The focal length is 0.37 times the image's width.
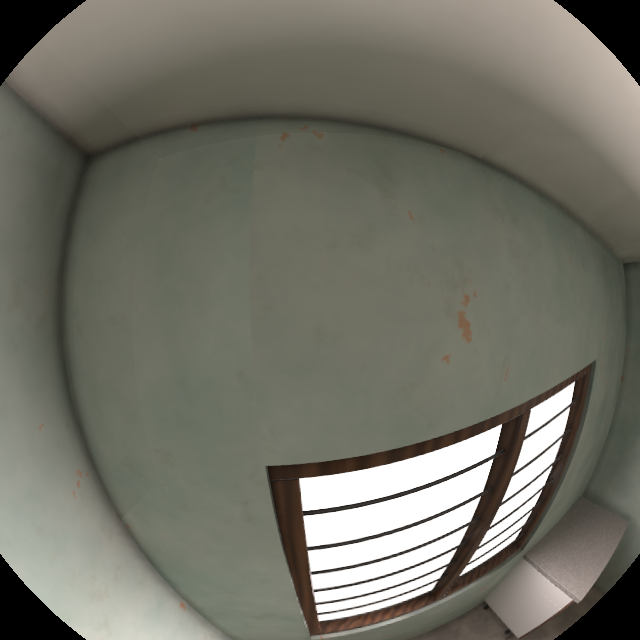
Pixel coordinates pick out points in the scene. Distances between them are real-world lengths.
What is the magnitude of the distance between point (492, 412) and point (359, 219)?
404 mm

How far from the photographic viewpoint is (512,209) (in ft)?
1.112

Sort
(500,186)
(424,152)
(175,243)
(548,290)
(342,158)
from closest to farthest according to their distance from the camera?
1. (175,243)
2. (342,158)
3. (424,152)
4. (500,186)
5. (548,290)

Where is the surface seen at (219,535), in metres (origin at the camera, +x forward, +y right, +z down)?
(0.262, -0.171, 0.366)

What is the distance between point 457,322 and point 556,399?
706mm

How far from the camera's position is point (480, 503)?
1.444ft

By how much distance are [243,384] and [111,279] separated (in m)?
0.235

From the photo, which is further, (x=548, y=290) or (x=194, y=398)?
(x=548, y=290)

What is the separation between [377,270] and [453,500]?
626mm

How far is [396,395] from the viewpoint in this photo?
0.300 metres

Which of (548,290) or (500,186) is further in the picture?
(548,290)

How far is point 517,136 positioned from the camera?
0.221 meters

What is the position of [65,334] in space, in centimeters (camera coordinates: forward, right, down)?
(21.8, -39.5, 2.2)

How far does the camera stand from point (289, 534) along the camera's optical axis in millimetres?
301

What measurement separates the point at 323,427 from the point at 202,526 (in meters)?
0.289

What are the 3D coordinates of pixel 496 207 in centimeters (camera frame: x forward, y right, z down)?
(33.0, 33.4, -21.3)

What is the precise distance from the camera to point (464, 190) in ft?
1.035

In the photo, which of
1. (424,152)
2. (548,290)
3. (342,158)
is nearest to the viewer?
(342,158)

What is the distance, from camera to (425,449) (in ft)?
1.098

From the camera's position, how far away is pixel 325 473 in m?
0.308

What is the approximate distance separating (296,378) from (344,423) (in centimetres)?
8.9

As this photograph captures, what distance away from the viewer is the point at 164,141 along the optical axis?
9.30 inches
